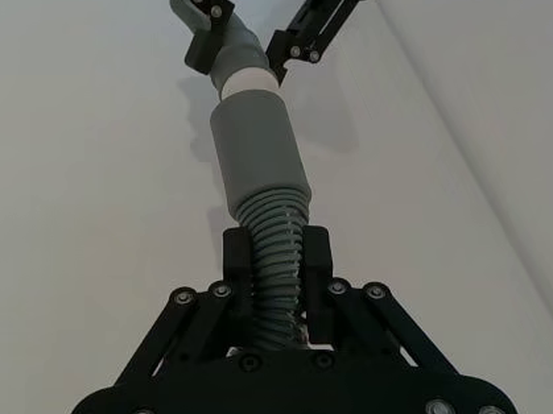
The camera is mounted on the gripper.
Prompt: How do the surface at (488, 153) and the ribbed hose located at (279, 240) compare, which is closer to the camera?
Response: It looks like the ribbed hose located at (279, 240) is nearer.

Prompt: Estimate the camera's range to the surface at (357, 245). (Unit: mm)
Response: Estimated at 390 mm.

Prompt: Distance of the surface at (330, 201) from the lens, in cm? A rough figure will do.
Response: The surface at (330, 201) sits about 41 cm away.

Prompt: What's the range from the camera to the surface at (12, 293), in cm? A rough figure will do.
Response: About 25 cm.

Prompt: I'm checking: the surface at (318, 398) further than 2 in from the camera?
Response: Yes

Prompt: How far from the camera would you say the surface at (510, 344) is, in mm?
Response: I'd say 384 mm.

